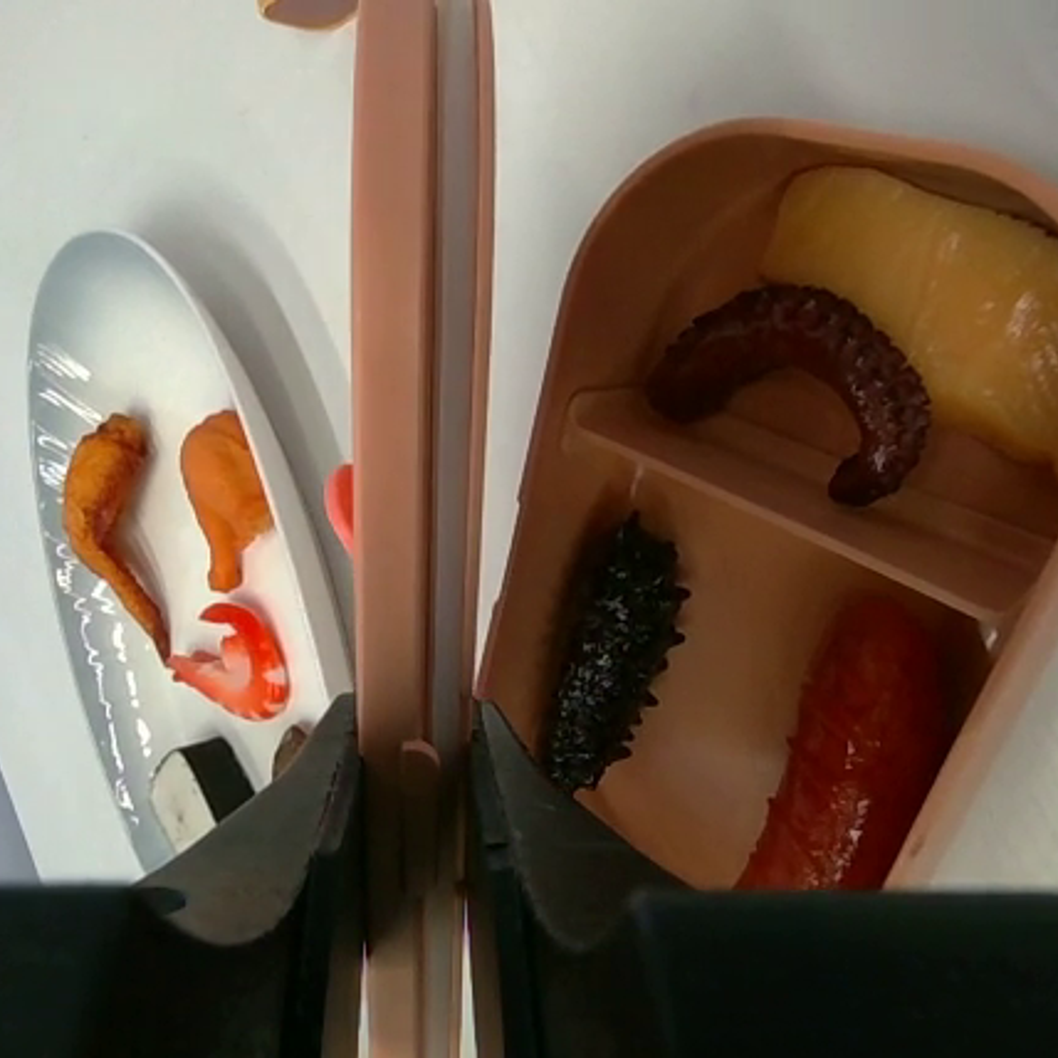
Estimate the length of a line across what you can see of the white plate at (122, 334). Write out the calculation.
True span ~ 20.2 cm
Edges: (115, 232), (225, 737)
Apparent span = sqrt((225 - 115)**2 + (737 - 232)**2) = 517 px
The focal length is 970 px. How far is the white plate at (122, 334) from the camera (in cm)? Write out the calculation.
Distance from the camera = focal length * true span / apparent span = 970 * 20.2 / 517 = 37.9 cm
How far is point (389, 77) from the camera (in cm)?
9.6
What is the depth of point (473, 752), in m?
0.125
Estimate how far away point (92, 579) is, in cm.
43.7
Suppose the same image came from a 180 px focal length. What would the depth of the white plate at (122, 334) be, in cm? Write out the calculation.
Distance from the camera = focal length * true span / apparent span = 180 * 20.2 / 517 = 7.0 cm
